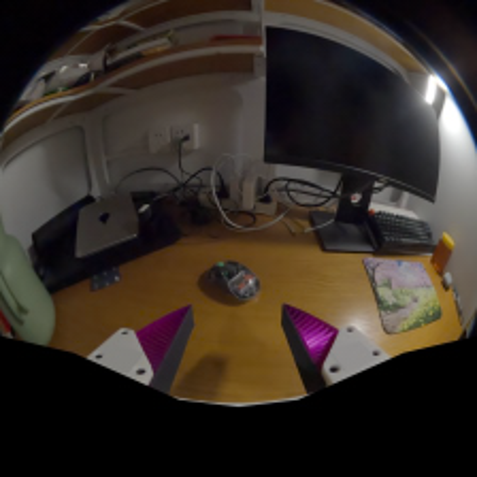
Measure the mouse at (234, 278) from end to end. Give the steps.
Actual size ~ 8.4 cm
Endpoints: (215, 265), (256, 293)
Size in pixels = sqrt((256 - 215)**2 + (293 - 265)**2) = 50 px
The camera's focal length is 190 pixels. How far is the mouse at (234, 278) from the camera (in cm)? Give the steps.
Distance = focal length * actual size / size in pixels = 190 * 8.4 / 50 = 31.9 cm
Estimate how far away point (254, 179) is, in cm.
48.5
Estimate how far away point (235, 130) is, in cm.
50.5
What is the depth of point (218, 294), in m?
0.305
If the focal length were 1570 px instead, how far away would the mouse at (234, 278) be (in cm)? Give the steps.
Distance = focal length * actual size / size in pixels = 1570 * 8.4 / 50 = 263.8 cm
